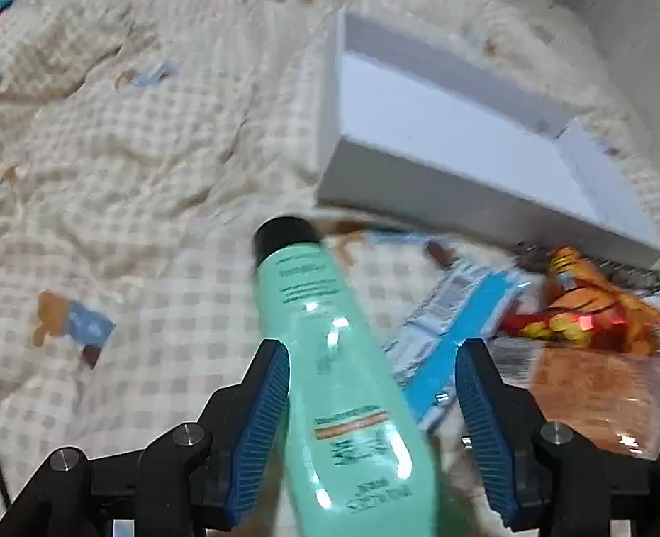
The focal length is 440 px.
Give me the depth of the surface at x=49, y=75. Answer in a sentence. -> The surface at x=49, y=75 has a depth from the camera of 380 mm.
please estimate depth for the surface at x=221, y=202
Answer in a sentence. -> The picture puts the surface at x=221, y=202 at a depth of 235 mm.
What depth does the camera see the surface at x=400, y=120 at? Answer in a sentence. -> In camera coordinates, the surface at x=400, y=120 has a depth of 296 mm.
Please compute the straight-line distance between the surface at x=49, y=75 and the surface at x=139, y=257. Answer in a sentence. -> The distance of the surface at x=49, y=75 from the surface at x=139, y=257 is about 309 mm.
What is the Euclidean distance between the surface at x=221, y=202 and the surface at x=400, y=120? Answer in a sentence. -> The direct distance between the surface at x=221, y=202 and the surface at x=400, y=120 works out to 143 mm.
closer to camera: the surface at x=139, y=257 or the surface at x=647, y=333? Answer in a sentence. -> Of the surface at x=139, y=257 and the surface at x=647, y=333, the lower depth value goes to the surface at x=647, y=333.
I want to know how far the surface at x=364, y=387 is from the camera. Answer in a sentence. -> The distance between the lens and the surface at x=364, y=387 is 145 mm.
